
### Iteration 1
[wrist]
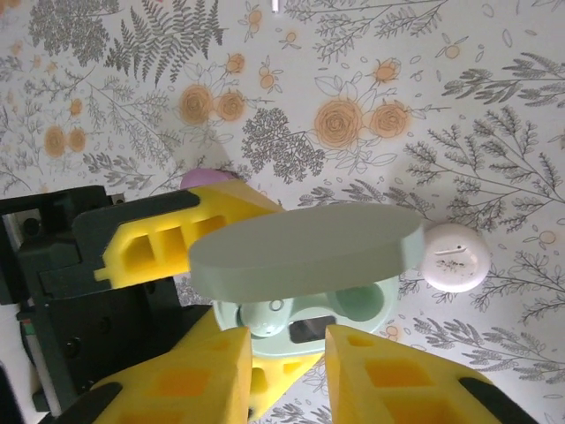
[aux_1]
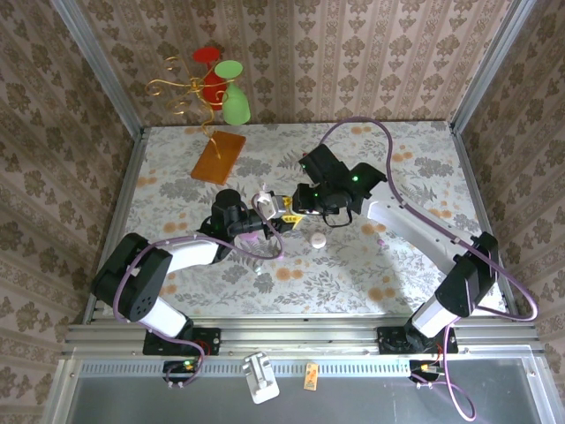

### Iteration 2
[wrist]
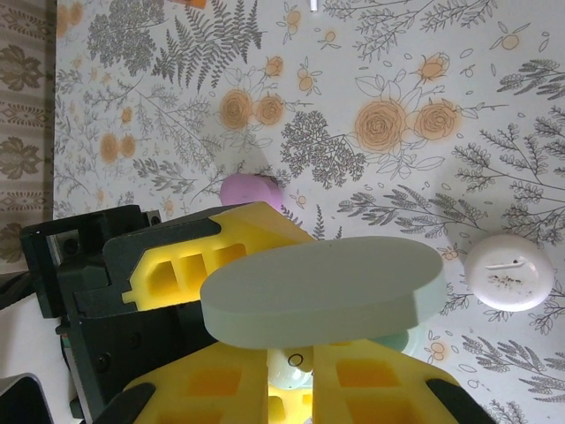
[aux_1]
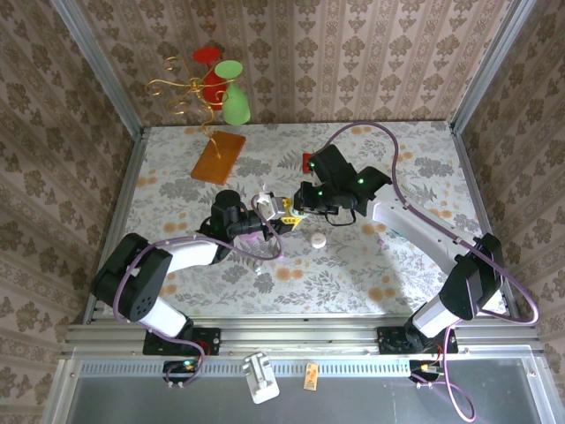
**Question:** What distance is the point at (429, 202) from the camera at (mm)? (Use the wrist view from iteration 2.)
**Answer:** 257mm

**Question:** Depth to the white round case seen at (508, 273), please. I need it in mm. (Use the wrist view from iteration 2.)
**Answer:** 215mm

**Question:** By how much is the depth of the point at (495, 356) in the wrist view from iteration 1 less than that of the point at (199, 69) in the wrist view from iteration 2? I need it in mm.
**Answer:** 115mm

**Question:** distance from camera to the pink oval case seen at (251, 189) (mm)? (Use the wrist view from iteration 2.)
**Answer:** 305mm

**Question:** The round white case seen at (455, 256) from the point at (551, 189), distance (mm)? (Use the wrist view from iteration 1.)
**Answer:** 79mm

